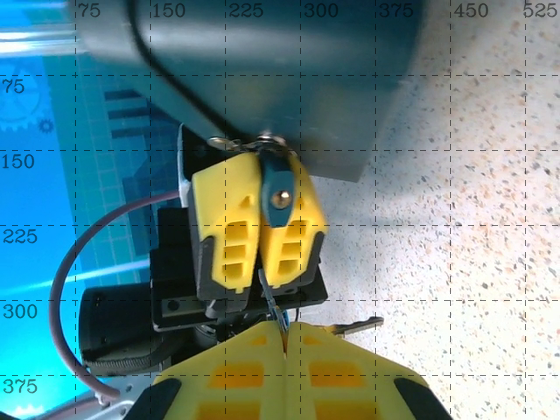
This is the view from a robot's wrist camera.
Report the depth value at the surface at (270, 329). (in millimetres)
85 millimeters
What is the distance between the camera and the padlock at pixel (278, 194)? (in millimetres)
134 millimeters
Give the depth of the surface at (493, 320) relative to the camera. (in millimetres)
187 millimeters
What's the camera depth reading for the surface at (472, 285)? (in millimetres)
197 millimeters
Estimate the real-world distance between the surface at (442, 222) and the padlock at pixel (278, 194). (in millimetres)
130 millimeters
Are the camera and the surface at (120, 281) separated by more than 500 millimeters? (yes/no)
yes
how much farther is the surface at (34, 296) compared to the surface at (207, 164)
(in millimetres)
476 millimeters
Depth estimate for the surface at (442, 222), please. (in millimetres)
213 millimeters
